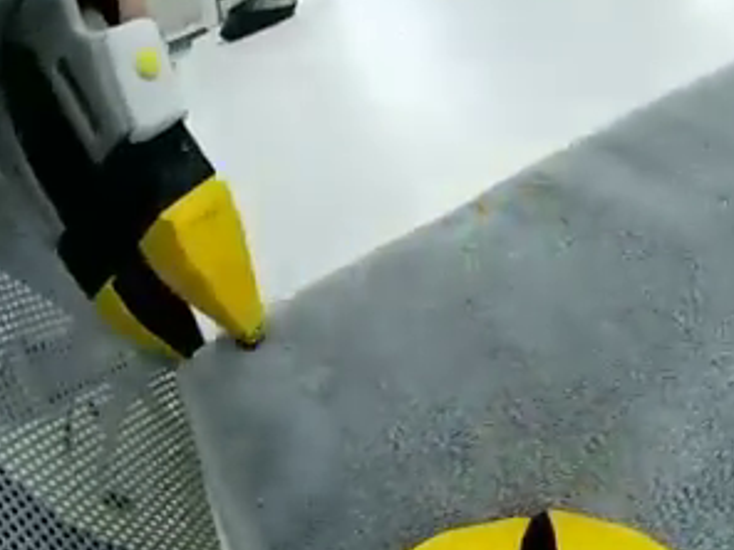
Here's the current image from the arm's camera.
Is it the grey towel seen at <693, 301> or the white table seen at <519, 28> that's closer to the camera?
The grey towel is in front.
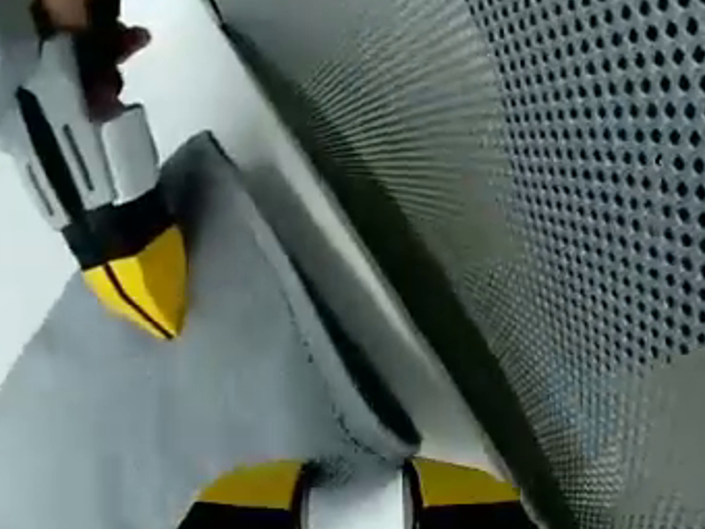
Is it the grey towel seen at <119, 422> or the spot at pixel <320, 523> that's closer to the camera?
The spot at pixel <320, 523> is in front.
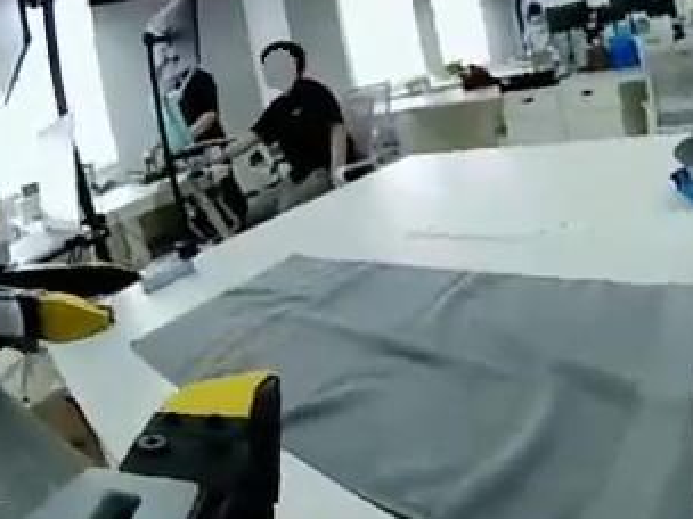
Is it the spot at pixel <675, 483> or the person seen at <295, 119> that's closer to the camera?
The spot at pixel <675, 483> is in front.
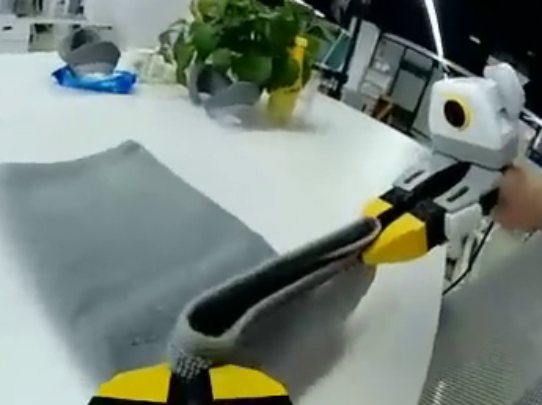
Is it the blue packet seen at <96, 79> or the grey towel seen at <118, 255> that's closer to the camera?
The grey towel is in front.
